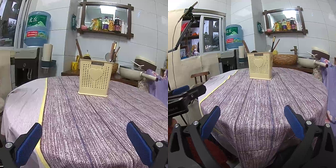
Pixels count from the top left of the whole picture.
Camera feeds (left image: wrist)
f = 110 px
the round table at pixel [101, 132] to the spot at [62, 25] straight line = 115.0 centimetres
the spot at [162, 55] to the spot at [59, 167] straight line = 171.0 centimetres
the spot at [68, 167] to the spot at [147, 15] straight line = 181.4 centimetres
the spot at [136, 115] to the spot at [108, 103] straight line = 11.9 centimetres
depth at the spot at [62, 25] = 103.2 centimetres
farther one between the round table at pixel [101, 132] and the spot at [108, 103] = the spot at [108, 103]
